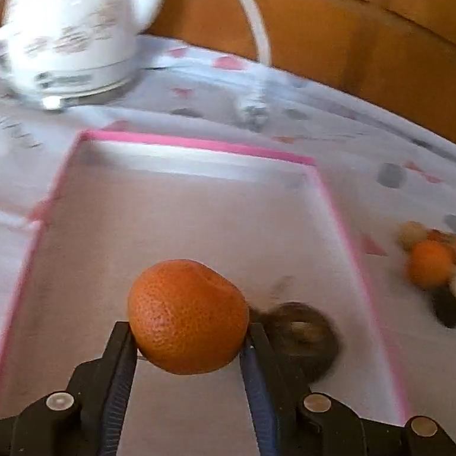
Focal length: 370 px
- Is the white kettle at a larger or smaller distance from the camera than the orange at (187,316)? Choose farther or closer.
A: farther
B: closer
- A
- left or right: which way must the white kettle shift to be centred horizontally in the frame?
A: right
B: left
- A
- Direction in the image for moving the white kettle to the orange at (187,316)? Choose up or down.
A: up
B: down
- B
- To end up at the white kettle, should the orange at (187,316) be nudged left or right?
A: left
B: right
- A
- For grasp planning: is the width of the orange at (187,316) less than 2 cm?
A: Yes
B: No
- B
